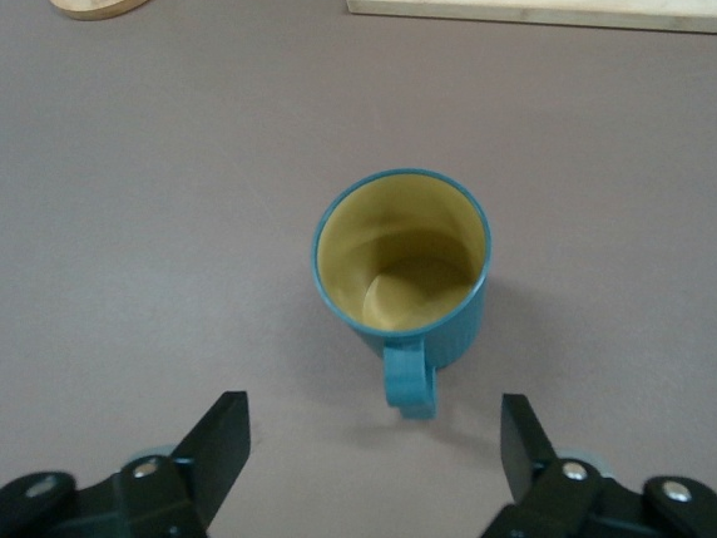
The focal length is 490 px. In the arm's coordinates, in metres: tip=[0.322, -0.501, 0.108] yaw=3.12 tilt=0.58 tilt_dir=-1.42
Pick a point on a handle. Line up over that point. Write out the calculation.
Handle: at (406, 378)
Where the gripper would land: (413, 453)
Gap right in the image ≈ 0.006 m
Gap up in the image ≈ 0.024 m
Image right, in the arm's axes = (cos(yaw), sin(yaw)) = (cos(3.12), sin(3.12)) = (-1.000, 0.022)
Image up, in the arm's axes = (-sin(yaw), cos(yaw)) = (-0.022, -1.000)
Move = gap right · image right + gap up · image up = 0.006 · (-1.000, 0.022) + 0.024 · (-0.022, -1.000) = (-0.007, -0.024) m
Target = tip + move = (0.322, -0.501) + (-0.007, -0.024) = (0.315, -0.525) m
Distance to move = √((-0.007)² + (-0.024)²) = 0.025 m
Lined up before moving (within 0.02 m)? 0.025 ≥ 0.02, so no
